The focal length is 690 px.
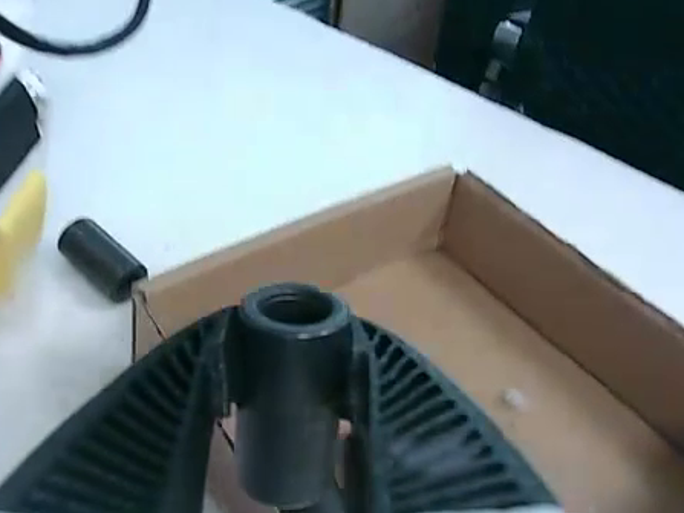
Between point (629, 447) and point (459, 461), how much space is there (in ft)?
0.77

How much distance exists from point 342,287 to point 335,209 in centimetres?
4.6

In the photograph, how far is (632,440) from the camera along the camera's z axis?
0.30m

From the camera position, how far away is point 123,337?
0.30m

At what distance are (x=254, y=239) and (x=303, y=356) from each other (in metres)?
0.17

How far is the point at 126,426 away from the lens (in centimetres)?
9.7

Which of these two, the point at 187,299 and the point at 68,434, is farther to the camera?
the point at 187,299

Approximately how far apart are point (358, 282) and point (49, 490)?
0.26m

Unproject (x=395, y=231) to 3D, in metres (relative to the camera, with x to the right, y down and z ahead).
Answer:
(0.026, -0.012, 0.339)

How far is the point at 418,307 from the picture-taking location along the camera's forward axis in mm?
335

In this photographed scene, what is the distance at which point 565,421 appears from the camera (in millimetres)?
301

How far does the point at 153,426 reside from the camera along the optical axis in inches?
3.88

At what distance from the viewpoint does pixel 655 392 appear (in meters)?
0.30

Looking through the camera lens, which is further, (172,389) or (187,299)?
(187,299)

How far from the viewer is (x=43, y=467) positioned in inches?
3.46

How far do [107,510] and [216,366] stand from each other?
37 mm

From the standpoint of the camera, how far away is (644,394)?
30.3cm

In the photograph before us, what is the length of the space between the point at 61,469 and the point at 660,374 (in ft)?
0.87

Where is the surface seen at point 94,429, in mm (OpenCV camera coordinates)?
(-34, 24, 96)

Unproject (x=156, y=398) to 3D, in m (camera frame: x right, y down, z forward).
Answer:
(-0.028, 0.021, 0.104)
